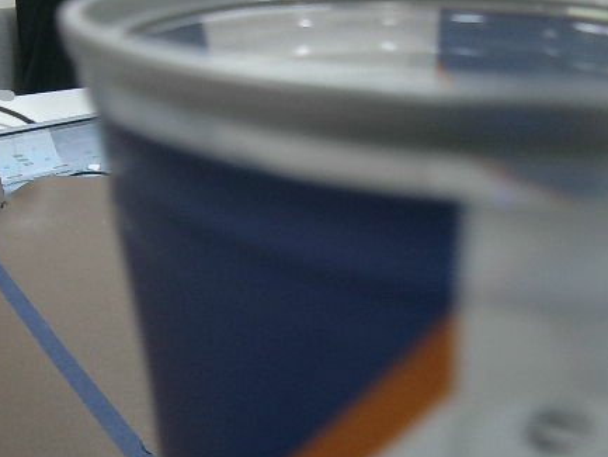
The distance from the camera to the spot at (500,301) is 12.3 cm.
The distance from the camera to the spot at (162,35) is 20.7 cm.
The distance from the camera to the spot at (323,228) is 12.6 cm.
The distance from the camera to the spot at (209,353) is 14.2 cm.
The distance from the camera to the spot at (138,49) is 14.9 cm.
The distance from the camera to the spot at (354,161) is 12.5 cm.
